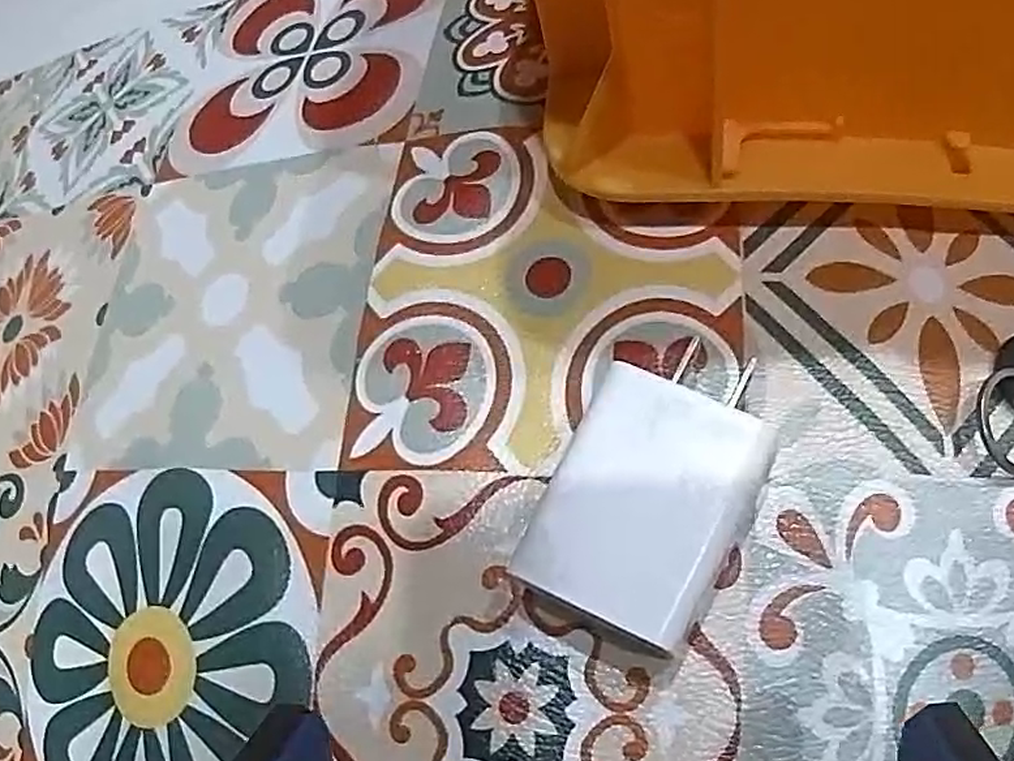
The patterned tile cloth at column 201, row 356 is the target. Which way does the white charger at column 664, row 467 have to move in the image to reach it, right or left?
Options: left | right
left
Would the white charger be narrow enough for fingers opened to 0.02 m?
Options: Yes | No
No
